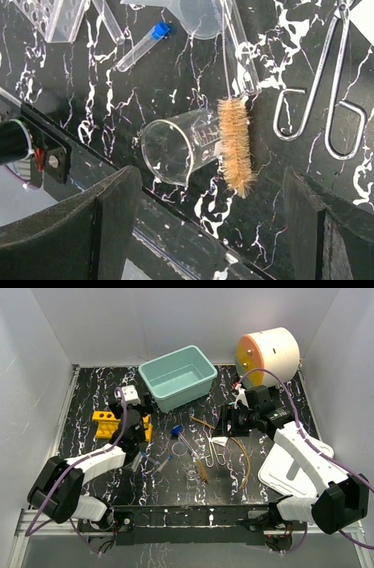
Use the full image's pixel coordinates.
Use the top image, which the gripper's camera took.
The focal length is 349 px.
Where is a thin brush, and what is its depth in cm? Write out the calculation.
Position in the image: (236, 147)
Opposite edges: (223, 32), (241, 197)
Apparent span = sqrt((241 - 223)^2 + (197 - 32)^2) = 166 px
True span ≈ 15.3 cm
Distance from the camera = focal length * true span / apparent span = 349 * 15.3 / 166 = 32.2 cm
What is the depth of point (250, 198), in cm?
35.4
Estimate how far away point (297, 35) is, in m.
0.29
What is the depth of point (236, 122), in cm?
31.2
